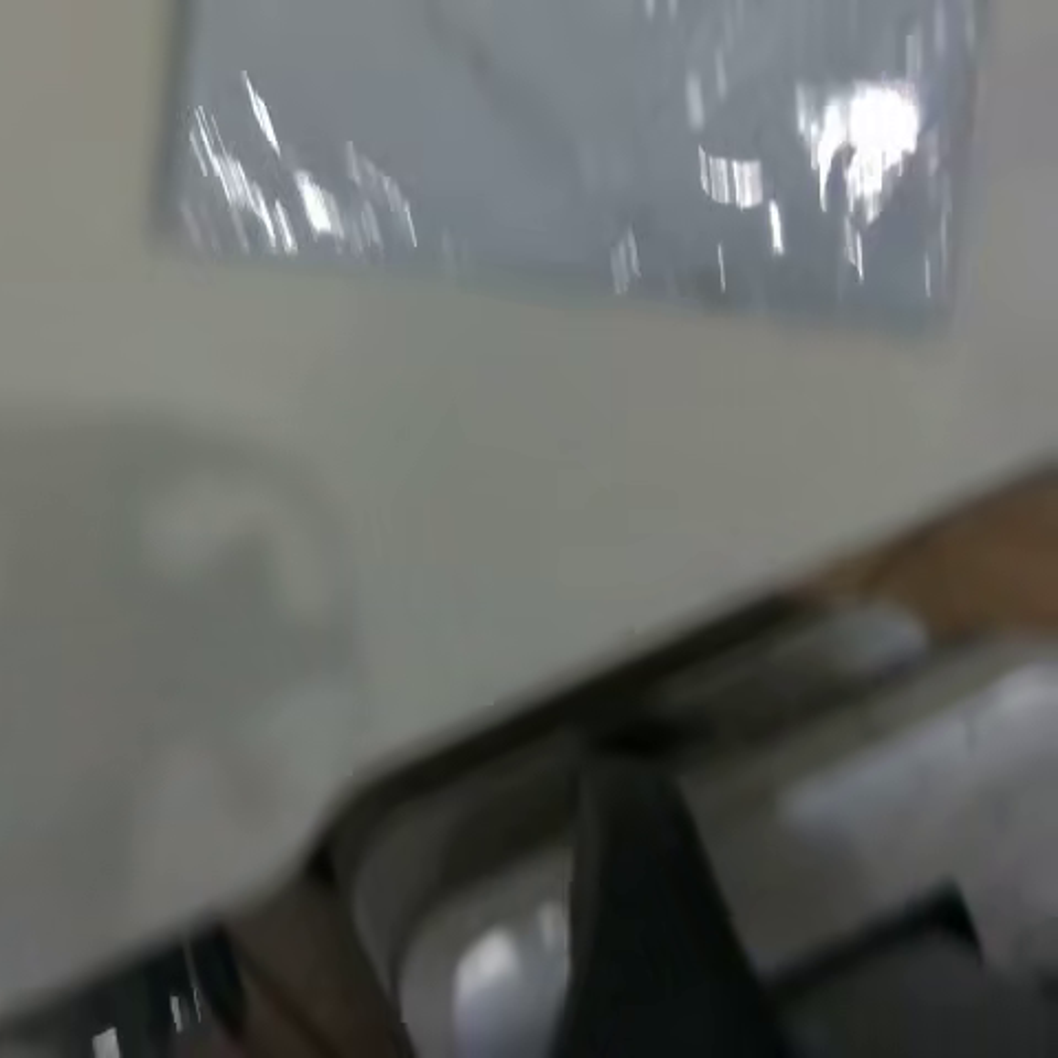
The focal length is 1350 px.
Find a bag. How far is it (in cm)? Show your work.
Position in the image: (574, 153)
Opposite edges: (167, 88), (965, 167)
Size in pixels = sqrt((965 - 167)**2 + (167 - 88)**2) = 802 px
Real size ~ 32.9 cm
Distance = focal length * real size / size in pixels = 1350 * 32.9 / 802 = 55.4 cm
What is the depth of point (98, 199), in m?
0.48
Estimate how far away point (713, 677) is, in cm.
118.0
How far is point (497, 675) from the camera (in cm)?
52.4
